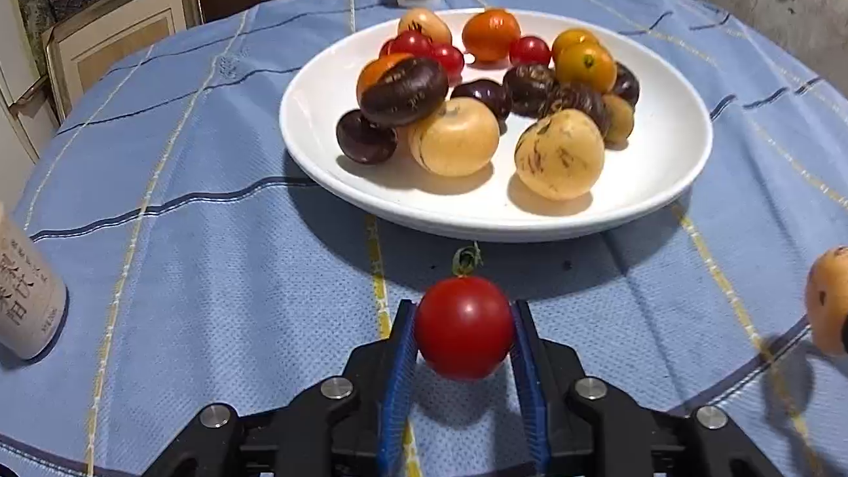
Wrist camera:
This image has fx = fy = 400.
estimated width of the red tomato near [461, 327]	3 centimeters.
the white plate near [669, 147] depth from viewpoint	21 centimeters.
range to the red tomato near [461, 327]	10 centimeters.
